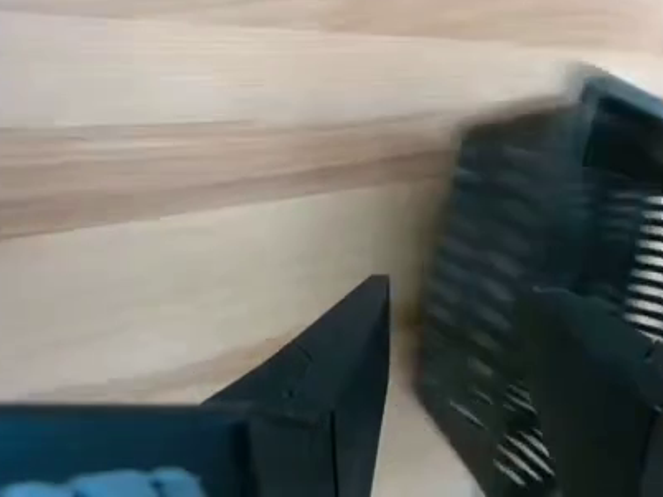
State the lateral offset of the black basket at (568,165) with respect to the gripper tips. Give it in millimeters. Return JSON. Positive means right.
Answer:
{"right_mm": 35}
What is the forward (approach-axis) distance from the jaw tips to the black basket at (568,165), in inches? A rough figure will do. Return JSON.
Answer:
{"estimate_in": 2}
